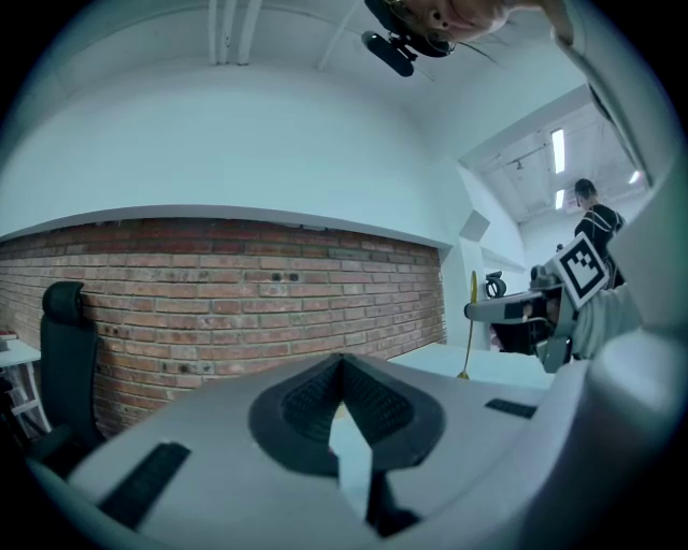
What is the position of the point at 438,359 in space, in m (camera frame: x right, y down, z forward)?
(0.478, 0.432, 0.702)

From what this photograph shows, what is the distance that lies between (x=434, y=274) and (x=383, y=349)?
670 millimetres

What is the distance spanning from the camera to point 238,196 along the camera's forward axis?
1.557 ft

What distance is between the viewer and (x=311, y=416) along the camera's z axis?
0.225ft

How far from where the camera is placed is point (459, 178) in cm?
93.6

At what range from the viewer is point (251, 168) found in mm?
505

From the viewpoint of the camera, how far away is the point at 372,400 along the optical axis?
7.3 centimetres

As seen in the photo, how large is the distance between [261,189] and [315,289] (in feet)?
1.476

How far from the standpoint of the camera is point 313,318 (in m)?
0.662

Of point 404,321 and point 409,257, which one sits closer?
point 404,321

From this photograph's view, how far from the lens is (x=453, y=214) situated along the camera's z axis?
3.308ft

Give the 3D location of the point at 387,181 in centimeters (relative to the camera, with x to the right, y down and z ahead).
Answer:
(24.4, -52.7, 81.9)

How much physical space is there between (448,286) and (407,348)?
0.564 m

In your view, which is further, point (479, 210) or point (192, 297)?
point (479, 210)

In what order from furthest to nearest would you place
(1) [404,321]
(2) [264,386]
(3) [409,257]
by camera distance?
(3) [409,257]
(1) [404,321]
(2) [264,386]

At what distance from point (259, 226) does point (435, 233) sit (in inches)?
39.39

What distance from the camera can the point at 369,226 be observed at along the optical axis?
72.2 cm

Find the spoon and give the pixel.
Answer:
(470, 323)
